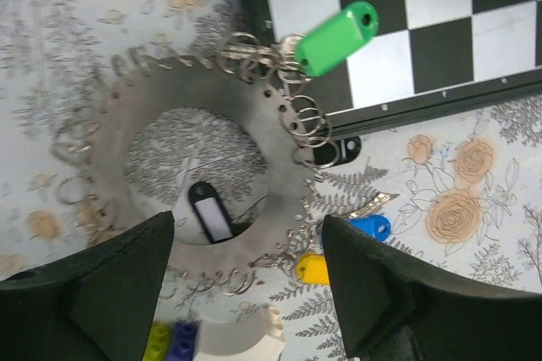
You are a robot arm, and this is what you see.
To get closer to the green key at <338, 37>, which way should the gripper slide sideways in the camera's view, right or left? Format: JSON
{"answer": "right"}
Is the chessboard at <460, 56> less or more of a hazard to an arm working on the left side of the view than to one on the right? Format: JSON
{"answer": "less"}
